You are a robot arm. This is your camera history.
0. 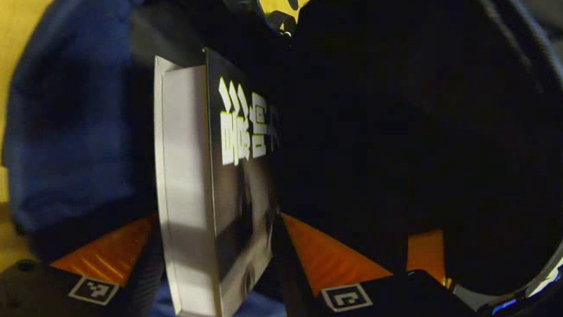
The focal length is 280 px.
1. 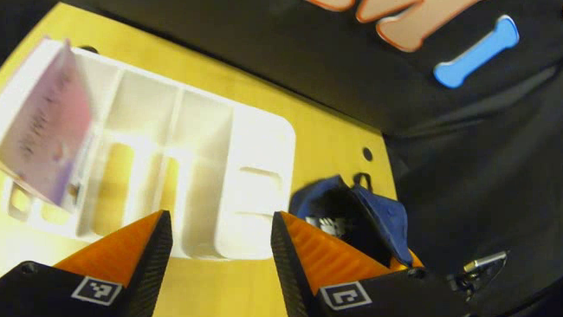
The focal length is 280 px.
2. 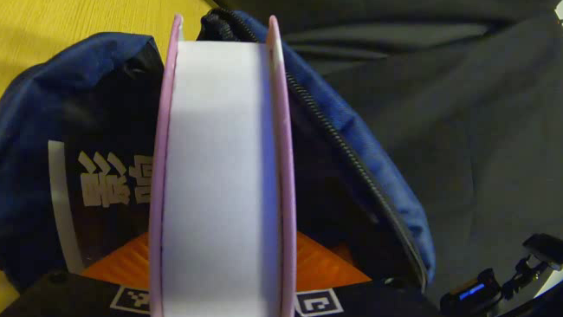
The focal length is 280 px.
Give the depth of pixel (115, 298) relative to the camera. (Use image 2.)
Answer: 6.6 centimetres
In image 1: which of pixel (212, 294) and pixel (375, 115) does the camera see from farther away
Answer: pixel (375, 115)
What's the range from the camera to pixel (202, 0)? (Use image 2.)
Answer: 43.8 centimetres
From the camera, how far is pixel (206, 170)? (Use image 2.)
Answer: 8.5 centimetres
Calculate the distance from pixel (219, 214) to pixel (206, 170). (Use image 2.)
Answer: 1.6 centimetres
